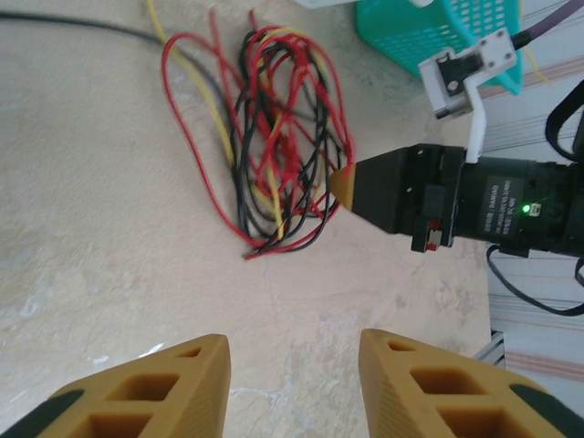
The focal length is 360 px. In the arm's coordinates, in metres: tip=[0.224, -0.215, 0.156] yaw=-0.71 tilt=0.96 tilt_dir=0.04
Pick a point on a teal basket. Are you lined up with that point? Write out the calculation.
Teal basket: pixel (408, 32)
Going straight down, the gripper lands at: (102, 304)
Error right in the picture ~ 0.234 m
Error up in the picture ~ 0.245 m
Picture right, in the arm's axes = (cos(yaw), sin(yaw)) = (cos(-0.71), sin(-0.71)) = (0.758, -0.652)
Picture up, in the arm's axes = (-sin(yaw), cos(yaw)) = (0.652, 0.758)
Move = error right * picture right + error up * picture up = 0.234 * (0.758, -0.652) + 0.245 * (0.652, 0.758) = (0.337, 0.033) m
New position = tip + move = (0.224, -0.215) + (0.337, 0.033) = (0.561, -0.182) m
Length of the move = sqrt(0.337**2 + 0.033**2) = 0.339 m
Lined up (within 0.02 m)? 0.339 >= 0.02, so no
